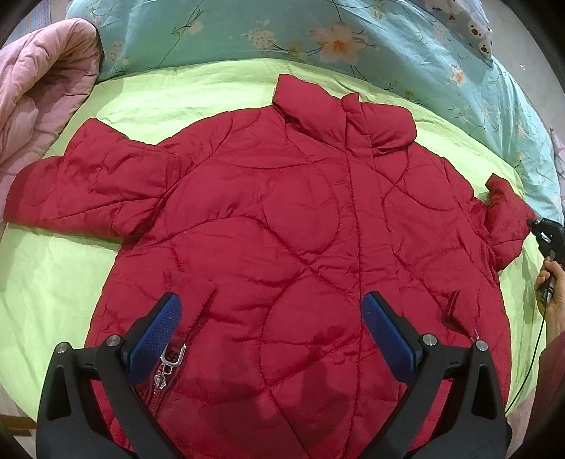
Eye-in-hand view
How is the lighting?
The scene is brightly and fairly evenly lit.
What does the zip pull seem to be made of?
Silver-coloured metal
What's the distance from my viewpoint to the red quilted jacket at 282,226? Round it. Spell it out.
Nineteen centimetres.
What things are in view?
A red quilted jacket lies on a light green sheet, with turquoise floral bedding, a pink padded item, black and blue gripper fingers, and a hand holding a dark device at the right edge.
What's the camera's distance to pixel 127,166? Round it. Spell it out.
Seventeen centimetres.
